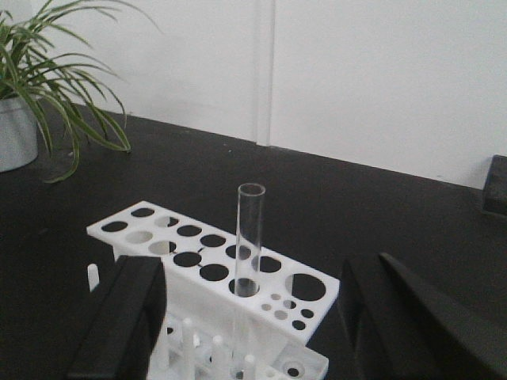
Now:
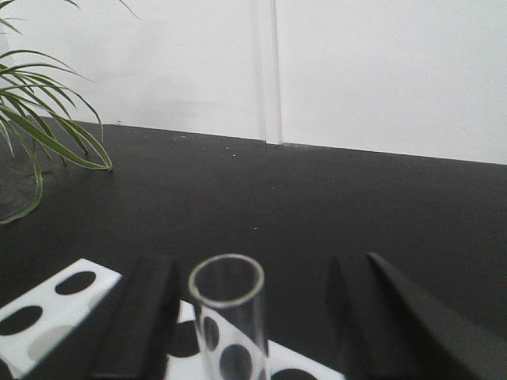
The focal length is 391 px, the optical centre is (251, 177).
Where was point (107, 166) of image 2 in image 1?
[126, 149]
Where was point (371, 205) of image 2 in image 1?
[331, 198]
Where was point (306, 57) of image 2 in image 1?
[295, 80]
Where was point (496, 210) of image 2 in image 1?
[418, 209]
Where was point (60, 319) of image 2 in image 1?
[140, 227]
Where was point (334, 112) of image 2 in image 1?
[313, 126]
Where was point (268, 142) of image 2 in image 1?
[257, 143]
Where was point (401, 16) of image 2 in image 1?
[369, 60]
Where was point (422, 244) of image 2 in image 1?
[361, 225]
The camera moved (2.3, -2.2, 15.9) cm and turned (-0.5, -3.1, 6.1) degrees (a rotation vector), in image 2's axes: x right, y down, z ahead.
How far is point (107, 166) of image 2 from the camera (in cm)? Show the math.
In image 1: (126, 149)
Lens distortion: small
Corrected for the turn = (126, 149) rotated by (0.5, 3.1, -6.1) degrees = (146, 158)
Disparity in x = 146 - 107 = 39 px
Pixels from centre = 146 - 251 = -105 px
Depth = (focal length × move right - pixels from centre × move ahead) / disparity = (391 × 2.3 - (-105) × 15.9) / 39 = (899.3 - (-1669.5)) / 39 = 2568.8 / 39 = 65.9 cm
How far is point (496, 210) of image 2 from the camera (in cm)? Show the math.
In image 1: (418, 209)
Lens distortion: small
Corrected for the turn = (418, 209) rotated by (0.5, 3.1, -6.1) degrees = (446, 187)
Disparity in x = 446 - 496 = -50 px
Pixels from centre = 446 - 251 = 195 px
Depth = (focal length × move right - pixels from centre × move ahead) / disparity = (391 × 2.3 - 195 × 15.9) / (-50) = (899.3 - 3100.5) / (-50) = -2201.2 / (-50) = 44.0 cm
